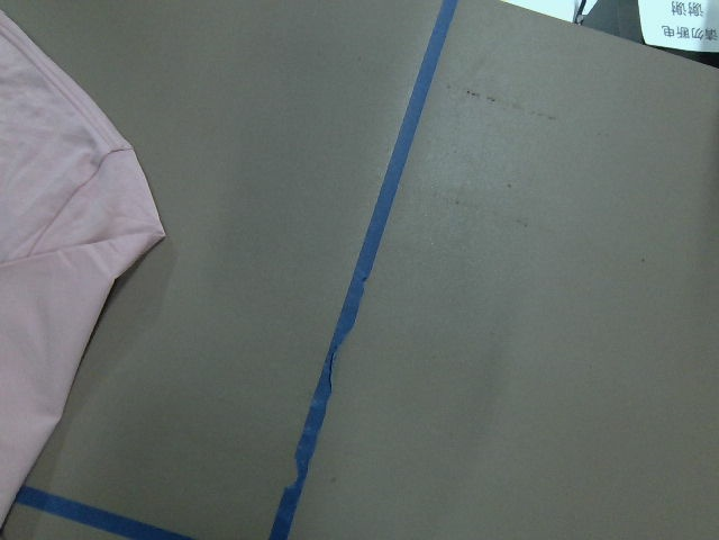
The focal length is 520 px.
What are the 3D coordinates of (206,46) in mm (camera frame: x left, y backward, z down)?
(106, -356, -152)

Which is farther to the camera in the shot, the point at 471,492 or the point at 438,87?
the point at 438,87

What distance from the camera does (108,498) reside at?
0.30 metres

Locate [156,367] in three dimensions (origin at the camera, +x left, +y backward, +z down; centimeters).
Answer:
(12.3, -31.2, 5.9)

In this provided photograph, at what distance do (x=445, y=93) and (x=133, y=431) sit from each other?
0.29 metres

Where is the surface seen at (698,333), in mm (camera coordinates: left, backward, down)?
(-221, -339, 43)

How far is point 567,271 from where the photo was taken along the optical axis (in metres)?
0.34

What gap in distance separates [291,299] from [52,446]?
0.16 meters

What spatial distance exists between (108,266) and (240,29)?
18.4 centimetres

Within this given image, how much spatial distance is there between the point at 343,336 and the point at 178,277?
109 millimetres

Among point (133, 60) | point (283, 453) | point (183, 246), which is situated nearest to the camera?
point (283, 453)

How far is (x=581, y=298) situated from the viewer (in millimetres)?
338

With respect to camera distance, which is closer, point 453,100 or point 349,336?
point 349,336

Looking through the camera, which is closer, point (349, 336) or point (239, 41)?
point (349, 336)

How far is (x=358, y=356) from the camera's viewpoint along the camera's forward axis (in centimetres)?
32.1

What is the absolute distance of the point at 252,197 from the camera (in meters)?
0.34

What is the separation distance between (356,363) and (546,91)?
9.10 inches

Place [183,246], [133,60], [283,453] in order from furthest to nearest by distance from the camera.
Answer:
[133,60], [183,246], [283,453]

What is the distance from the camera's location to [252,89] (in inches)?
13.84

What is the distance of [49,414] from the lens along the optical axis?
0.30 m

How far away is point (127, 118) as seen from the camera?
342 mm

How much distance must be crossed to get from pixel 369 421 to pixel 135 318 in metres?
0.15

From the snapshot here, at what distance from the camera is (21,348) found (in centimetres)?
30.8
